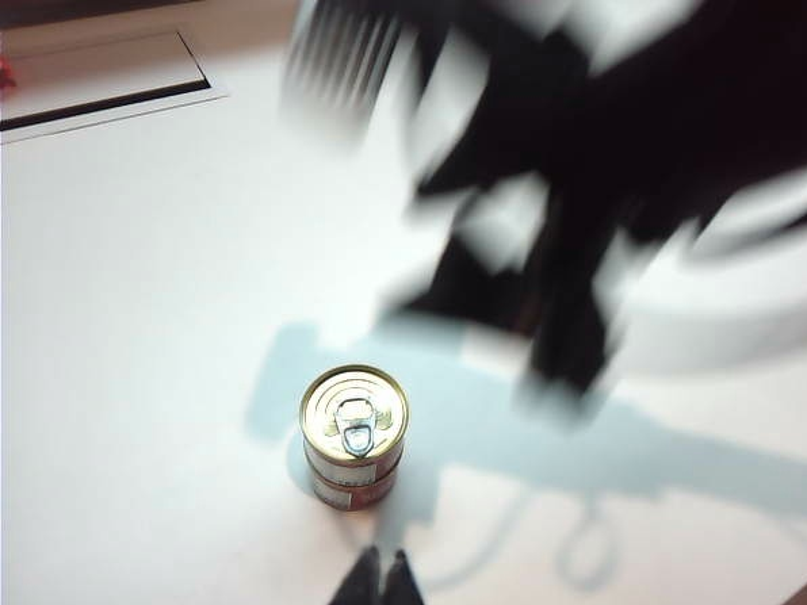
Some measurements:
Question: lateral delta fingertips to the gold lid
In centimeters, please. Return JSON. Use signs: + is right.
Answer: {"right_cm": -4.0}

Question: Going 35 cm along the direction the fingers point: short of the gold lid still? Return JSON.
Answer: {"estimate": false}

